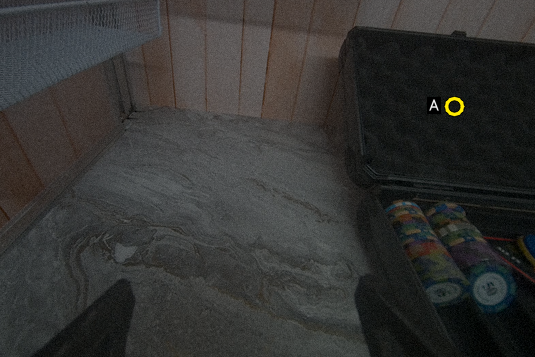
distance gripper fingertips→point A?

14.6 inches

